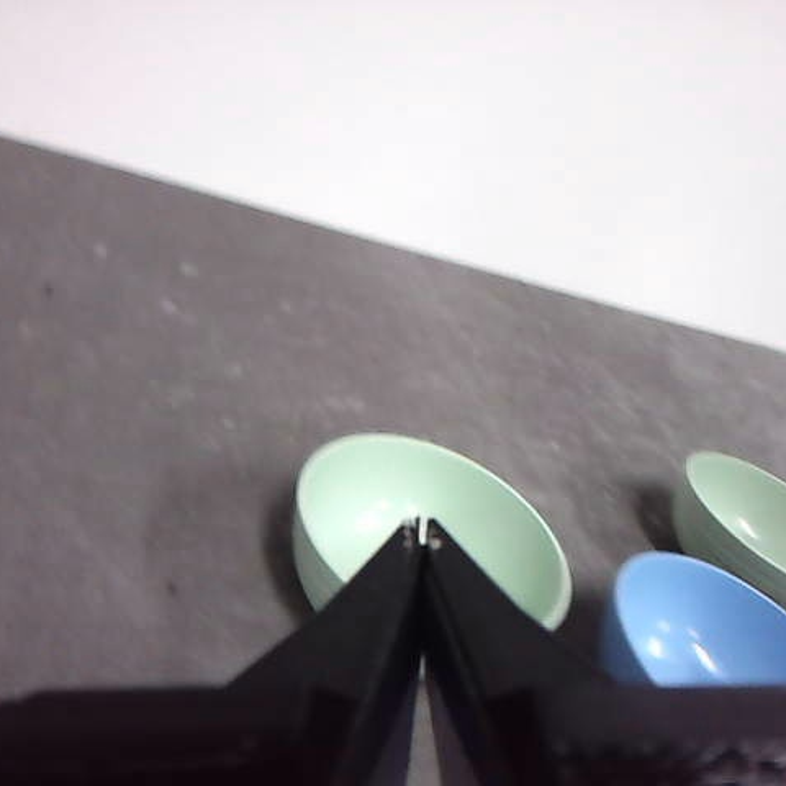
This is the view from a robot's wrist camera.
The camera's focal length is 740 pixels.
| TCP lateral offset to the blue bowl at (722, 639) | right by 6.6 inches |
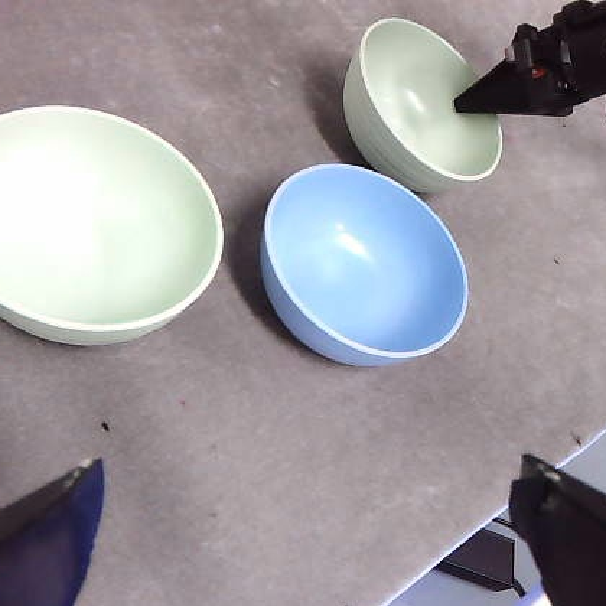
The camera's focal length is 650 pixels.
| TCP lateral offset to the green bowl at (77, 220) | left by 5.3 inches |
